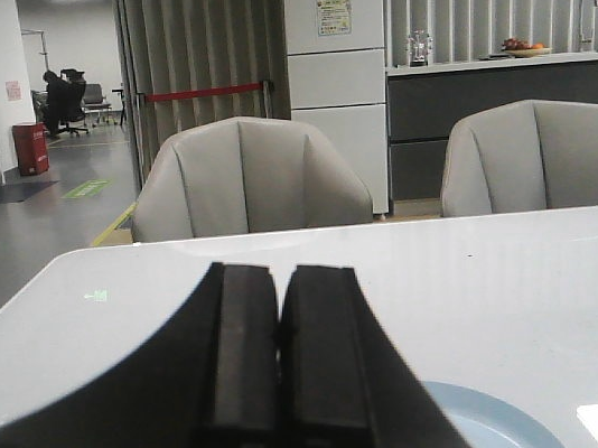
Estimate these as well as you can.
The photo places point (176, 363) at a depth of 8.2cm.
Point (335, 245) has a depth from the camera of 85.3cm.
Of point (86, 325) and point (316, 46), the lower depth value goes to point (86, 325).
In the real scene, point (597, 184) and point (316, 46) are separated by 237.7cm, point to point.
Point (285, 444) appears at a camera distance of 7.4cm.
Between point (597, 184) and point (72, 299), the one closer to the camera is point (72, 299).
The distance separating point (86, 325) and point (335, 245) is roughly 37.7cm.
